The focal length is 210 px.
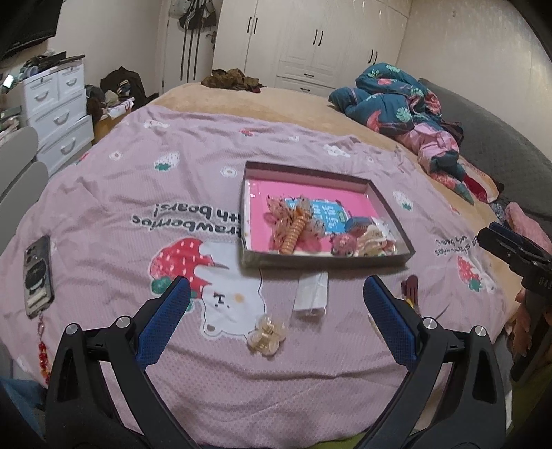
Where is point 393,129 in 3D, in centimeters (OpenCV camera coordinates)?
(69.0, -53.3, 102.3)

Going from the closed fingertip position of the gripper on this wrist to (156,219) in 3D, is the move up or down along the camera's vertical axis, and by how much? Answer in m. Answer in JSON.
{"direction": "up", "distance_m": 0.036}

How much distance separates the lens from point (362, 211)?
43.7 centimetres

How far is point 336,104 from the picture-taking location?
4.278 ft

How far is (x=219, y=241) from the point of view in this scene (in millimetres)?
308

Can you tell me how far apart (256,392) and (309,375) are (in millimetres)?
61

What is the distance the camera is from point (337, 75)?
2.196 m

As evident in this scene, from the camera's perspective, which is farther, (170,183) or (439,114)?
(439,114)

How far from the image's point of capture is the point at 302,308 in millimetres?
235

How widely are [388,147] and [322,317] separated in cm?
96.8

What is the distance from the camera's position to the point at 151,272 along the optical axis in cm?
23.5

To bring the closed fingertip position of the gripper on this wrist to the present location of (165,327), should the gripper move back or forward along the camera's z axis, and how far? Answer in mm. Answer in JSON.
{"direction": "back", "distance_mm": 57}

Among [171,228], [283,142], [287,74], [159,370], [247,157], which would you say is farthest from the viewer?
[287,74]

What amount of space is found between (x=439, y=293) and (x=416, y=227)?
185mm

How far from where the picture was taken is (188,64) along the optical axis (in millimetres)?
2321

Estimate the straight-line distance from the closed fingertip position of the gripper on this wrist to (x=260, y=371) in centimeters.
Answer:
13.4

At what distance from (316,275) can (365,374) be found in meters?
0.153

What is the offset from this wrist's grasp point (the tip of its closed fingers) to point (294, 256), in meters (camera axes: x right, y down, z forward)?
(0.024, 0.012, 0.140)

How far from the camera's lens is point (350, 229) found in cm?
36.7

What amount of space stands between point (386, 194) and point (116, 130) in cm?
82.0

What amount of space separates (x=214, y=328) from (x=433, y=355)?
0.217 meters

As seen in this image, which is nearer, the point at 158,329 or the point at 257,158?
the point at 158,329

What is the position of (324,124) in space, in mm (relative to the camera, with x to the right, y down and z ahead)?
(229, -445, 907)

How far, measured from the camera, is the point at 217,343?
19.5cm

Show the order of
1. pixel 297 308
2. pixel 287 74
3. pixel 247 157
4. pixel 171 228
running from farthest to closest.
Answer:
pixel 287 74
pixel 247 157
pixel 171 228
pixel 297 308

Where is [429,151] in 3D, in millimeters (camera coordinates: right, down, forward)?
(716, -318, 761)

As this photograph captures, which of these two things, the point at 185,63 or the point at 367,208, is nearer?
the point at 367,208
